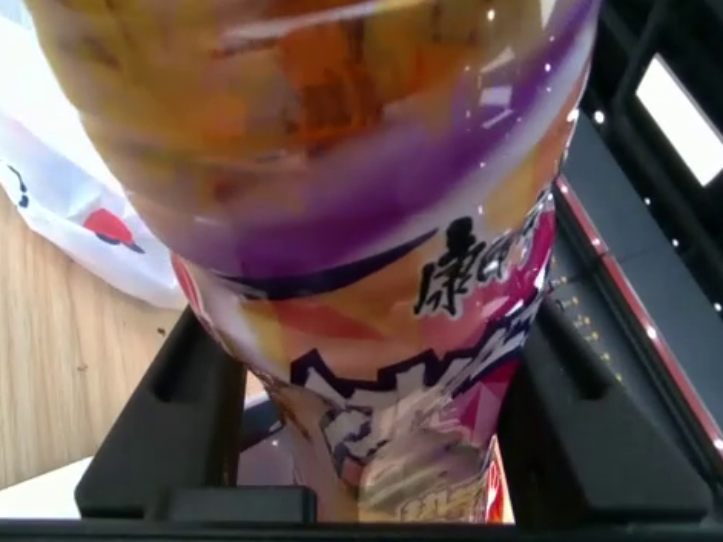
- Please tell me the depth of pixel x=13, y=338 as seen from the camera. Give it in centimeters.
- Roughly 16.0cm.
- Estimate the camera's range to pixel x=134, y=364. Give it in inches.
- It's roughly 8.4in from the lens.
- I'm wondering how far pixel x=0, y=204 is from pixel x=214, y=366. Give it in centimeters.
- approx 15.2cm
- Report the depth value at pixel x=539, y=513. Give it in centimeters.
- Approximately 7.9cm.
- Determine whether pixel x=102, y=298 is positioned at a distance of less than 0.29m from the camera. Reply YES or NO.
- YES
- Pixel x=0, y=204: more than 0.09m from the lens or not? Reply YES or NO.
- YES
